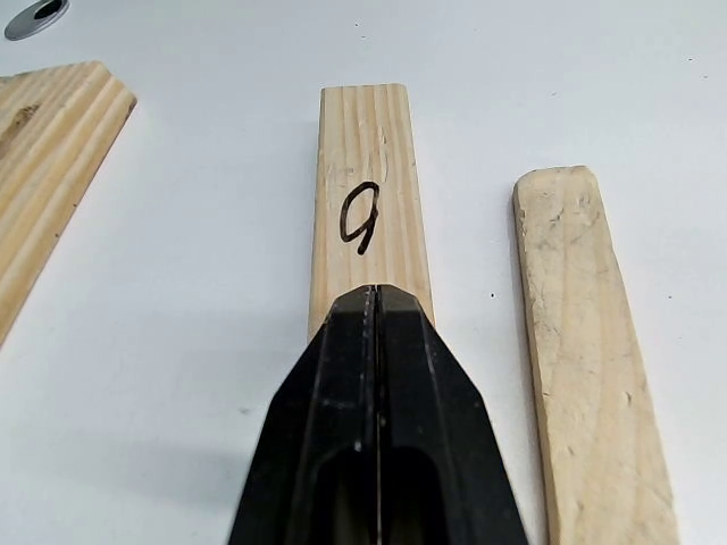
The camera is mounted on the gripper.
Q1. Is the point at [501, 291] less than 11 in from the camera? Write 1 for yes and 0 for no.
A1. 1

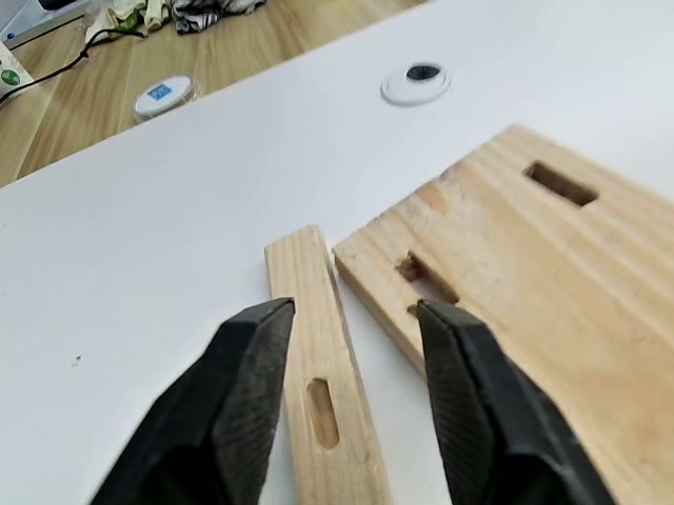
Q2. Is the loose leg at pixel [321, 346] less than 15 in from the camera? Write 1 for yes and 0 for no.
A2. 1

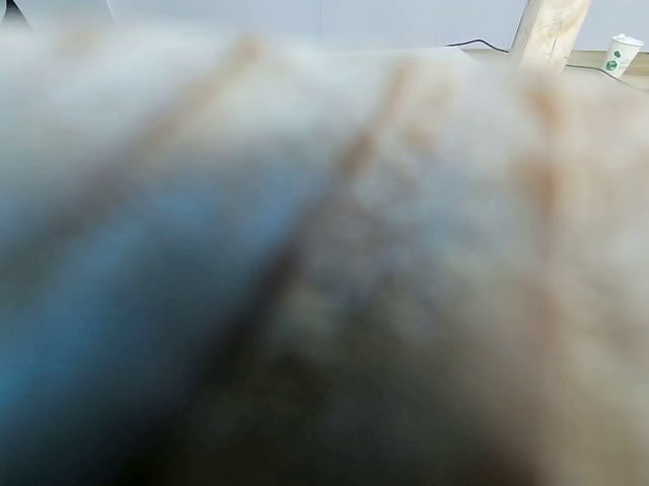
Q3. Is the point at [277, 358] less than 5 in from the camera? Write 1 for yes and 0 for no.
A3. 1

